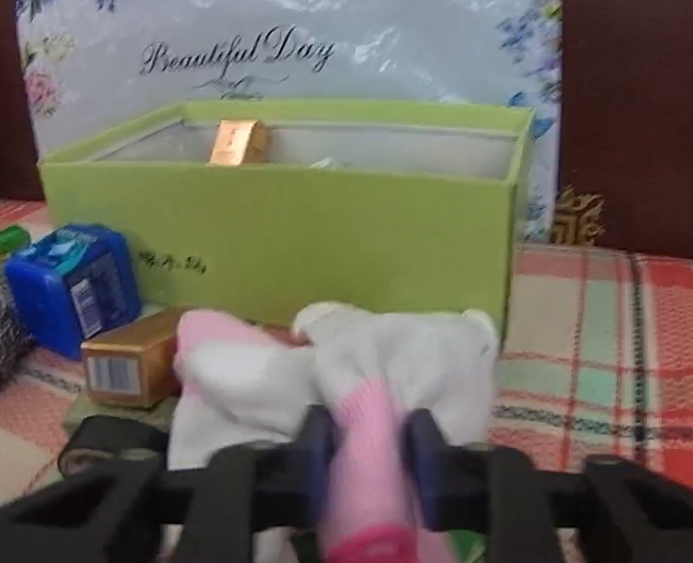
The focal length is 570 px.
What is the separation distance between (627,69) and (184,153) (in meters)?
0.338

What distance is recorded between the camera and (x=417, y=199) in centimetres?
23.5

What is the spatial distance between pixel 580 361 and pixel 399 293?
0.311 feet

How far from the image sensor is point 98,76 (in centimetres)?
45.0

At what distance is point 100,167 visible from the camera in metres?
0.289

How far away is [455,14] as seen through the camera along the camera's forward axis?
34.0 cm

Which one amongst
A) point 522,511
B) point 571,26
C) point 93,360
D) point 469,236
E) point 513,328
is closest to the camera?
point 522,511

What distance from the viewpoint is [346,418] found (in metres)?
0.129

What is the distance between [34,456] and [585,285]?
1.004 ft

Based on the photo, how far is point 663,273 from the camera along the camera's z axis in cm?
32.2

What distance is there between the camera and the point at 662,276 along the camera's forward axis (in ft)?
1.039

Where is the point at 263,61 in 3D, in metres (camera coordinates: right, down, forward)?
(-0.062, -0.163, 0.399)

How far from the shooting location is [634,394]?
235 millimetres

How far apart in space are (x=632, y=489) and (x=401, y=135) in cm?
33.3

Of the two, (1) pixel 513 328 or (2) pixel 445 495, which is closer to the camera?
(2) pixel 445 495

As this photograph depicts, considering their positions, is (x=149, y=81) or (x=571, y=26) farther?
(x=149, y=81)

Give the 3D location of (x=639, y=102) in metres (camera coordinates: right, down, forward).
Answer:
(0.189, -0.117, 0.324)

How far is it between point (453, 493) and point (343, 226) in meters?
0.176

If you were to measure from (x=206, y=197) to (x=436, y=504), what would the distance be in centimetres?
21.5

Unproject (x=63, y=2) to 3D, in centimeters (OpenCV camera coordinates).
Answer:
(-25.8, -25.2, 42.8)

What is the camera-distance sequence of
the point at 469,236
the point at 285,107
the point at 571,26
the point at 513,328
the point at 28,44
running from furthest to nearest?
the point at 28,44 → the point at 285,107 → the point at 571,26 → the point at 513,328 → the point at 469,236

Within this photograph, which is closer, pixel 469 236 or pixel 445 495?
pixel 445 495

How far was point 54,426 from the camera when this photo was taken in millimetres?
236
